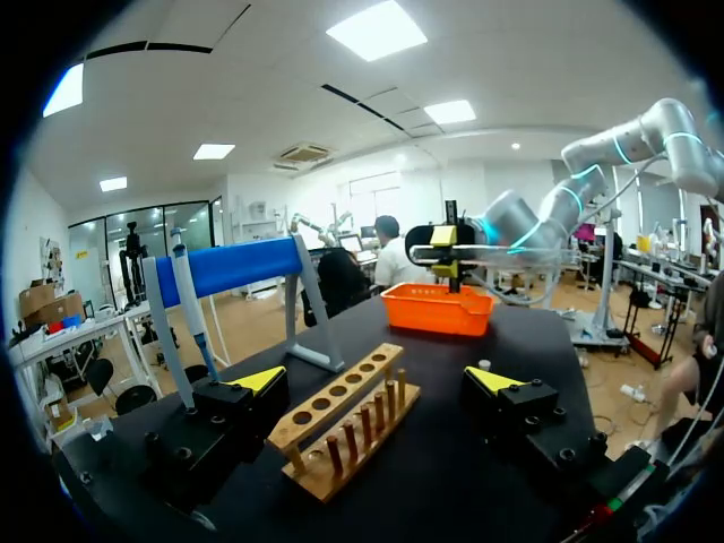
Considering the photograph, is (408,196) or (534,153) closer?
(534,153)

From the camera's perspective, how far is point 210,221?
4796 mm

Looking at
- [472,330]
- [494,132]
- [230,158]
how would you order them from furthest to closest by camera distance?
[230,158]
[494,132]
[472,330]

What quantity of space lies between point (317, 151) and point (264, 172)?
156.9 cm

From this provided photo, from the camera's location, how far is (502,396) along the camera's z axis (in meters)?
0.065

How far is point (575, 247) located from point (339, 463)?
503.1 centimetres

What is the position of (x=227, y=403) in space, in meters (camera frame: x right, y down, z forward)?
(-0.048, 0.039, 0.061)

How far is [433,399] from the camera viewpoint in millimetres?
347

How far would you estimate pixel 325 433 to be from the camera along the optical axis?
0.272 metres

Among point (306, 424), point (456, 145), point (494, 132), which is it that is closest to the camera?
point (306, 424)

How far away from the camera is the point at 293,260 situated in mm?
420

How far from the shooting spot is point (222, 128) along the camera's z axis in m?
2.144

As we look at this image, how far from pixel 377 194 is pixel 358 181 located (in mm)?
706

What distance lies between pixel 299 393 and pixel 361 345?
0.209 m

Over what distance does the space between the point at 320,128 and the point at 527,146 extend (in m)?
3.592

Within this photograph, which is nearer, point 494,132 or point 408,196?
point 494,132

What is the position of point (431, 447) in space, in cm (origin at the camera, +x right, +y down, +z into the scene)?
(7.4, 21.2, 25.2)

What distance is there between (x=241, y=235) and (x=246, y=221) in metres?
0.344

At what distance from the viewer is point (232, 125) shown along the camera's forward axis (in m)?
2.159

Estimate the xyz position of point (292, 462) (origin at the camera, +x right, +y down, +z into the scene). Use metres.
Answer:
(-0.089, 0.196, 0.198)

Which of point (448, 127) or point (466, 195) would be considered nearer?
point (448, 127)

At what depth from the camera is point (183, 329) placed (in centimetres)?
264.2

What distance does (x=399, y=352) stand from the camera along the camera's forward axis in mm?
357
